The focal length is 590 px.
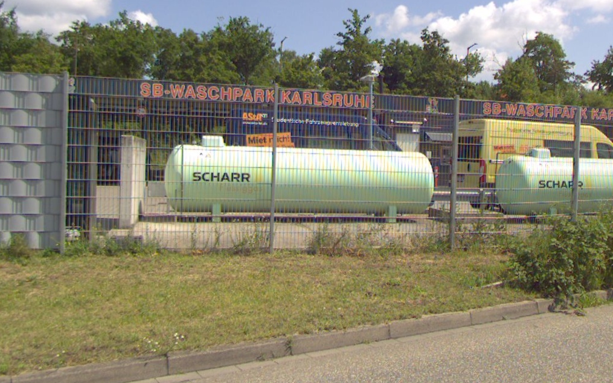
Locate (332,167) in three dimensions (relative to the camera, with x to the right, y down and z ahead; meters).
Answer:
(0.52, -0.46, 11.53)

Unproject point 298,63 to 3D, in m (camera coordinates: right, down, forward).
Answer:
(-0.75, -11.21, 53.74)

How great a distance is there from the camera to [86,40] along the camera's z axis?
76515 millimetres

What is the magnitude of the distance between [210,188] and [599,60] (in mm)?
76744

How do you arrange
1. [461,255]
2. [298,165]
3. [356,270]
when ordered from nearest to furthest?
[356,270], [461,255], [298,165]

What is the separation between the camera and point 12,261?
676 centimetres

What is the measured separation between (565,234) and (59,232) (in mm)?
6086

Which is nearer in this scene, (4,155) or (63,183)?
(4,155)

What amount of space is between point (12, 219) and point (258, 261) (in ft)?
9.62

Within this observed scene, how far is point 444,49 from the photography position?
179ft

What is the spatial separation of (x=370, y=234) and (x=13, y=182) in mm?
4498

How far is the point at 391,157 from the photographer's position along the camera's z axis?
38.7ft

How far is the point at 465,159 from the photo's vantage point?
15797 mm

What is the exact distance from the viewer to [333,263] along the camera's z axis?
6.96 meters

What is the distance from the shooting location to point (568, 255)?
6.85m

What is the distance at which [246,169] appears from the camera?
11.2m

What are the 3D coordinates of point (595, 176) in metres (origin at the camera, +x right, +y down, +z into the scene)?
(6.27, -0.32, 12.68)

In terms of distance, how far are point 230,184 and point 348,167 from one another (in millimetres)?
2288

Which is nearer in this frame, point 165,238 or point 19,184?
point 19,184

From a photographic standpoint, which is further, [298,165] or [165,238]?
[298,165]

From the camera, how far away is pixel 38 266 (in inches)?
258

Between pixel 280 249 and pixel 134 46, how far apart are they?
213ft

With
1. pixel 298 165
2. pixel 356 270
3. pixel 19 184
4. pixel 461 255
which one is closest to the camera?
pixel 356 270
